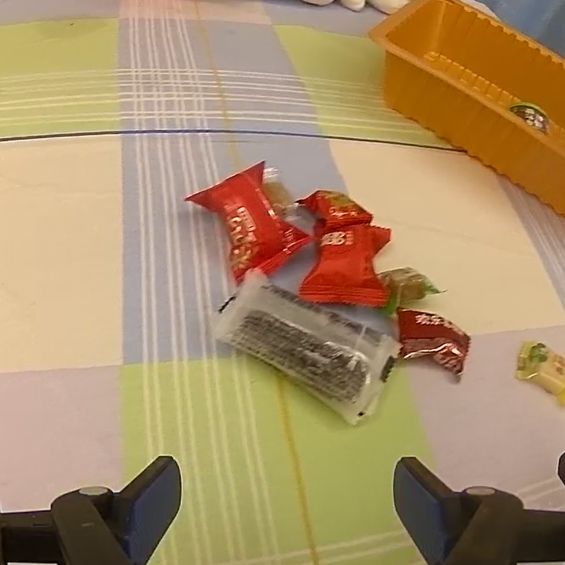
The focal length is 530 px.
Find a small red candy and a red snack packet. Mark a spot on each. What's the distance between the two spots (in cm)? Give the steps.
Small red candy: at (344, 275), depth ≈ 28.2 cm
Red snack packet: at (261, 240), depth ≈ 27.9 cm
Gap across the image ≈ 4.8 cm
Depth gap = 28.2 - 27.9 = 0.3 cm
Straight-line distance = sqrt(gap across the image^2 + depth gap^2) = sqrt(4.8^2 + 0.3^2) = 4.8 cm
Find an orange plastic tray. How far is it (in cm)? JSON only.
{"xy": [445, 51], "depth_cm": 49.0}
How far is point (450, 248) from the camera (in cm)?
34.5
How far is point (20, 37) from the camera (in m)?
0.365
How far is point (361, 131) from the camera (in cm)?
38.8
